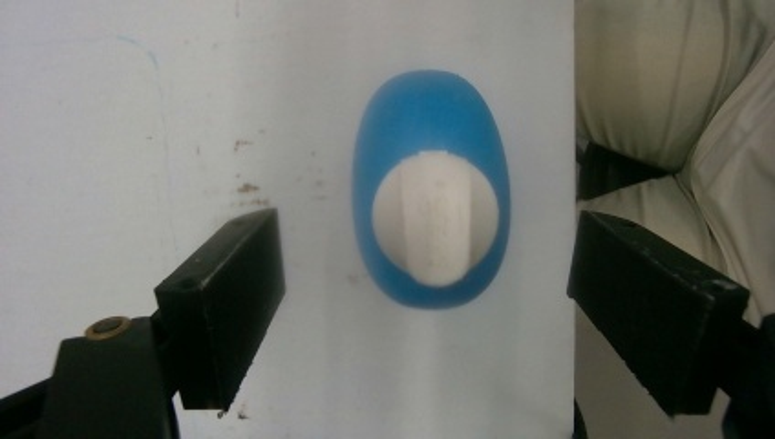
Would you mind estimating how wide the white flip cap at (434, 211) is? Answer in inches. 1.3 inches
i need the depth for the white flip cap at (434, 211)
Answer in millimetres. 96 millimetres
